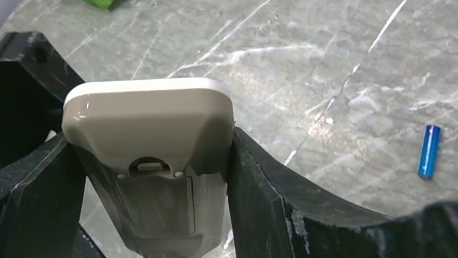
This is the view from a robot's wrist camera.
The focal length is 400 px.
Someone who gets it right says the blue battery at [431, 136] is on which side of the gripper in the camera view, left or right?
Right
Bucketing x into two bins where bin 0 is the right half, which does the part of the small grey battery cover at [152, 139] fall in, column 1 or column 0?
Column 1
